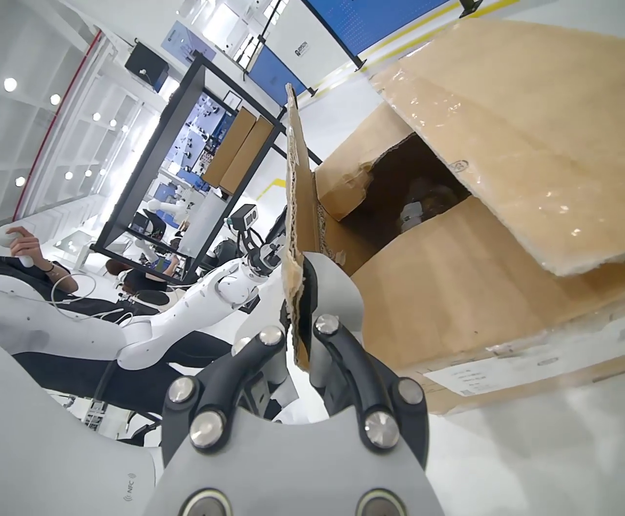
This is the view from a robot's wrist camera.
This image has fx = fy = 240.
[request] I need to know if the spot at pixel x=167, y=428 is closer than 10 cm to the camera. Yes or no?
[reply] yes
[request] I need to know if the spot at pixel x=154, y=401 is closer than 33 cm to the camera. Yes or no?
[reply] no
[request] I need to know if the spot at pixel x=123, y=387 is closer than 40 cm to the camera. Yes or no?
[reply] no
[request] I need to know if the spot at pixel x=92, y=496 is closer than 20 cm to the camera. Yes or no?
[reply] no
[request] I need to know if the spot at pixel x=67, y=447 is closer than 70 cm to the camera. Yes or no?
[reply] yes
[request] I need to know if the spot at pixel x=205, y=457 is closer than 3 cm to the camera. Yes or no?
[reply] no
